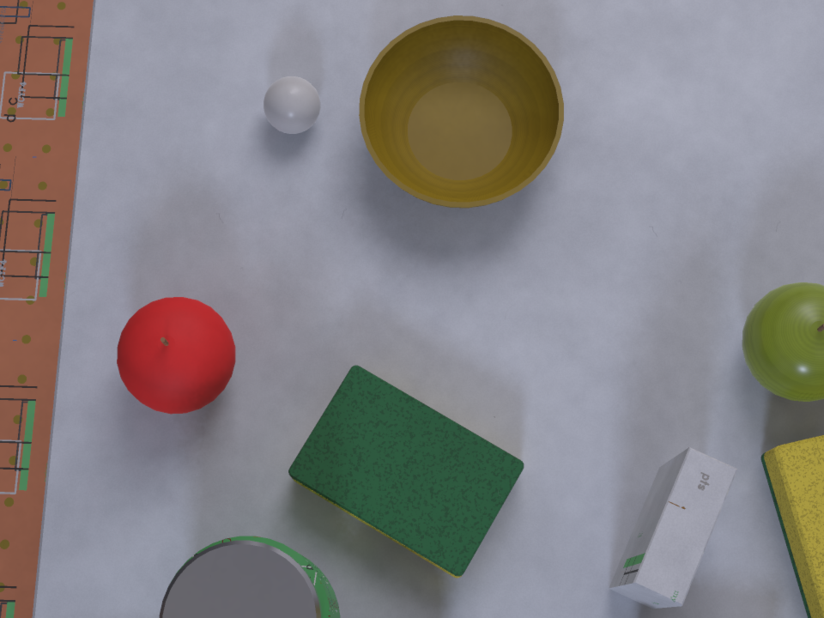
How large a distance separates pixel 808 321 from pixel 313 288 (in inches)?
10.93

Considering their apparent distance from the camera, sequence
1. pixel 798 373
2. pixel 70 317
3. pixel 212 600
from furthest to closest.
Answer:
pixel 70 317, pixel 798 373, pixel 212 600

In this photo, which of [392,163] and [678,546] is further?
[392,163]

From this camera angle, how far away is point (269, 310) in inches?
30.01

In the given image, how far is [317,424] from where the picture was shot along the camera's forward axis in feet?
2.354

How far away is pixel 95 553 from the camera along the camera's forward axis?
73.0 cm

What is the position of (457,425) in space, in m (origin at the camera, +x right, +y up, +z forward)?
(0.025, -0.064, 0.717)

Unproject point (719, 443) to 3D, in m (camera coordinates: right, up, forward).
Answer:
(0.175, -0.076, 0.742)

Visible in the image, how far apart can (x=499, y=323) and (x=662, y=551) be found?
6.93 inches

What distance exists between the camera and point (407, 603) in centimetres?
72.2

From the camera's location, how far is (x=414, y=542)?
702mm

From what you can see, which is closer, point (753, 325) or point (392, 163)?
point (753, 325)

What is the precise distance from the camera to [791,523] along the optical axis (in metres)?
0.708

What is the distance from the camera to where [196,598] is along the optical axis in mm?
618

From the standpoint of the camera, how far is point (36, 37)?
1465 millimetres

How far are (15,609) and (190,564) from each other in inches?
30.52

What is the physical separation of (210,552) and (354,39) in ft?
1.112
